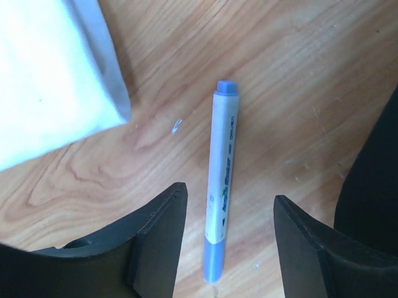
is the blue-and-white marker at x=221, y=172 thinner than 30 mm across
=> Yes.
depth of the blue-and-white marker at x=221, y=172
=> 157 mm.
